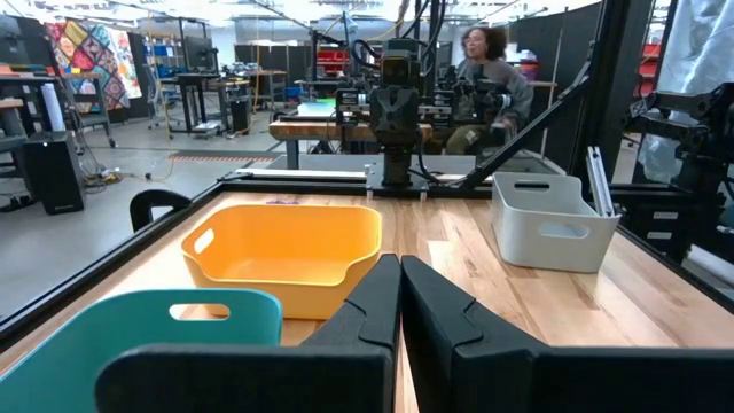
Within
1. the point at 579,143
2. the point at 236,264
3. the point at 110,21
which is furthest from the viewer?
the point at 110,21

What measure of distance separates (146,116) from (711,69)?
20.271ft

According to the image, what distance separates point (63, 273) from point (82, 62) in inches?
139.54

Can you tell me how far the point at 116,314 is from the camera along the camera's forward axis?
28.2 cm

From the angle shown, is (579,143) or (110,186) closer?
(579,143)

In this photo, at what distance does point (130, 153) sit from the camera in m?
4.504

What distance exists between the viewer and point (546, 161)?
3.730 meters

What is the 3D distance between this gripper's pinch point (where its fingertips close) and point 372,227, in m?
0.340

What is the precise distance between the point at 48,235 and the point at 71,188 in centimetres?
54.0

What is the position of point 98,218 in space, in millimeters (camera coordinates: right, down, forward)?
(-2132, 72, 2889)

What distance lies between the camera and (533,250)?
0.483 metres

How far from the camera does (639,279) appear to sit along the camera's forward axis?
468mm

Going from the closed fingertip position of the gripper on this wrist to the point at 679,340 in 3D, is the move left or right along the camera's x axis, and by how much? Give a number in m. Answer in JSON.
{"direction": "right", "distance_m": 0.297}

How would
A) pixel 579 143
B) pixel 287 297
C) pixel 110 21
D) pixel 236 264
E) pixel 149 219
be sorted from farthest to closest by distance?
pixel 110 21 → pixel 579 143 → pixel 149 219 → pixel 236 264 → pixel 287 297

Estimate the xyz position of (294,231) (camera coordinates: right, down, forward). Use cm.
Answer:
(-9.8, 2.8, 48.5)

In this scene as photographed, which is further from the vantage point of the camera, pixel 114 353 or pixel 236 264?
pixel 236 264

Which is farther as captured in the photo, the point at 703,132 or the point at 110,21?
the point at 110,21

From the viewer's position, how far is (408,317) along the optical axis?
0.087 m

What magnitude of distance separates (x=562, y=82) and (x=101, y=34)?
17.606 feet

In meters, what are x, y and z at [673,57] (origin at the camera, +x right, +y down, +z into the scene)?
(1.895, -0.942, 2.284)

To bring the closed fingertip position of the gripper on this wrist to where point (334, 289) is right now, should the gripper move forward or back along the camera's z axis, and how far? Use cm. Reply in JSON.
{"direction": "forward", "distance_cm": 24.6}

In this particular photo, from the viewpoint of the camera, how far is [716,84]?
2008mm

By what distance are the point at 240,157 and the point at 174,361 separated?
4.626m

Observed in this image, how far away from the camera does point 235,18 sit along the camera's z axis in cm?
478.8

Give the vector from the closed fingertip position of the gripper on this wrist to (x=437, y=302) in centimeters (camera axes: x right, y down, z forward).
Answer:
(0.3, -0.1, -3.6)

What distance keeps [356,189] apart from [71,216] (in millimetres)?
3162

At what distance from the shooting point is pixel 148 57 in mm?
4870
